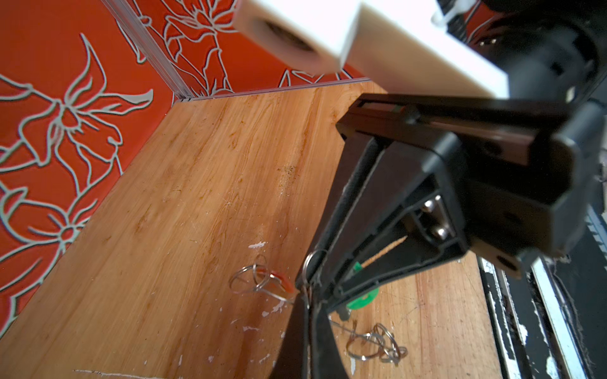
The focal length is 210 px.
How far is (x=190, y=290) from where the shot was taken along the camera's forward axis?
1.054 feet

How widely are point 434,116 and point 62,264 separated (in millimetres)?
639

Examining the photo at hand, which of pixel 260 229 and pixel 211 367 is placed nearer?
pixel 211 367

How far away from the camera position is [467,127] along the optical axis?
3.04 inches

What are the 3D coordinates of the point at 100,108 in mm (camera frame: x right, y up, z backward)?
(-497, 167, -509)

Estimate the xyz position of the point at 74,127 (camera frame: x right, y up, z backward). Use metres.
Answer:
(-0.511, 0.115, -0.466)

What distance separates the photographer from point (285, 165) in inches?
16.18

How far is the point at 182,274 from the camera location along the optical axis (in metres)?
0.339

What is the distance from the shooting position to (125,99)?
563 millimetres

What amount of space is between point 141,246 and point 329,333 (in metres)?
0.449

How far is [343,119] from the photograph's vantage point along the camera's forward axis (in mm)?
126

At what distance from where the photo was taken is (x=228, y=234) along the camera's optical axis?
35.8cm

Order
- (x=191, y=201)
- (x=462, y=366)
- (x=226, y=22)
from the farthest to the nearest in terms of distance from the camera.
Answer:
(x=226, y=22)
(x=191, y=201)
(x=462, y=366)

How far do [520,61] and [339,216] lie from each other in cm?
9.8

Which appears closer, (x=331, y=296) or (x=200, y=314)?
(x=331, y=296)

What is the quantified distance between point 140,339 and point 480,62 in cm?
44.5

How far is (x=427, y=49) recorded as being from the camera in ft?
0.203
